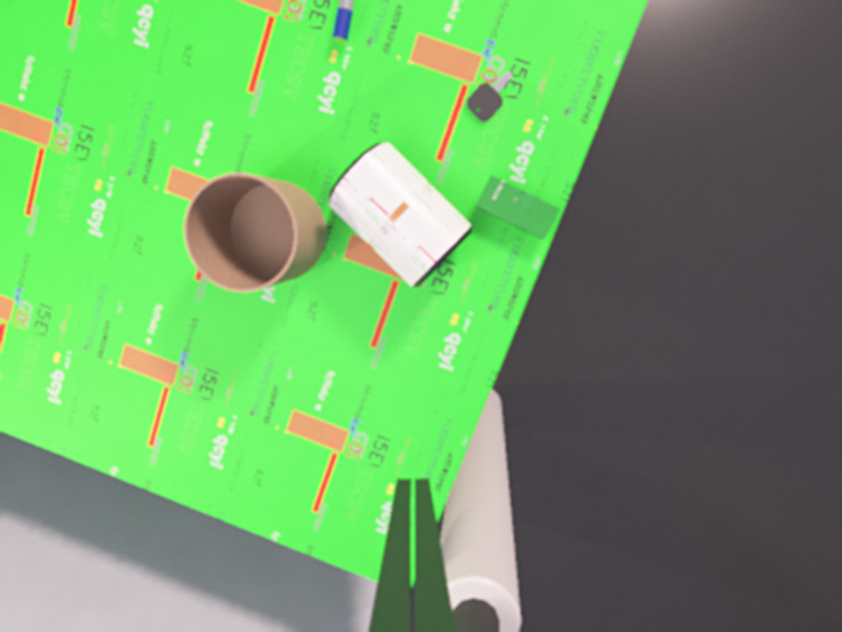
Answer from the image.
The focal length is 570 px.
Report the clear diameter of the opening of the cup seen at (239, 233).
Approx. 9.2 cm

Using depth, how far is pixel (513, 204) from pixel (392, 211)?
Approx. 11.6 cm

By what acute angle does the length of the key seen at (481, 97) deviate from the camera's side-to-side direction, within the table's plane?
Approx. 45°

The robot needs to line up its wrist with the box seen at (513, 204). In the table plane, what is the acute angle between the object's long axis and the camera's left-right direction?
Approx. 26°

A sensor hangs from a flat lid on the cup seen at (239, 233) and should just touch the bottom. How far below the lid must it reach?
Approx. 8.2 cm

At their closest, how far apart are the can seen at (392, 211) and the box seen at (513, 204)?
Approx. 1.8 cm

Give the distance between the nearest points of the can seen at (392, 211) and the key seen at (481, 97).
Approx. 7.6 cm

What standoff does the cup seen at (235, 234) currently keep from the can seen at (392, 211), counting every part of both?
Approx. 1.9 cm

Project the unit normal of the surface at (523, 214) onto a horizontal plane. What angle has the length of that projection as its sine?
Approx. 0°

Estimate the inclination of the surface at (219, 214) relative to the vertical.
Approx. 0°

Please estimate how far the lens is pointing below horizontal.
Approx. 79°

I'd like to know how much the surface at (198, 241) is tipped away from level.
Approx. 90°

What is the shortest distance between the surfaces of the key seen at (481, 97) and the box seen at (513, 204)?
Approx. 4.7 cm

